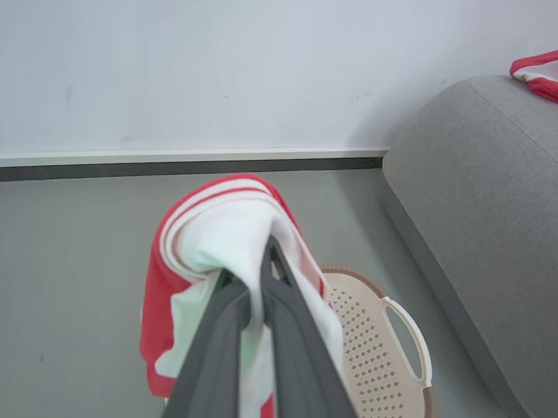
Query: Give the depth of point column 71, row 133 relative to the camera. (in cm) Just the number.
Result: 51.0
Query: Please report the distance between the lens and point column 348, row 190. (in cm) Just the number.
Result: 75.9
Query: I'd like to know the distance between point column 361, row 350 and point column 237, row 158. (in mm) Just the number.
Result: 463
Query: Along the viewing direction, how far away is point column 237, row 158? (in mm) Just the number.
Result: 664
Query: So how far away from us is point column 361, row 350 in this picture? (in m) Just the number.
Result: 0.434
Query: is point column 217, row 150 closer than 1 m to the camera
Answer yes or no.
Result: Yes.
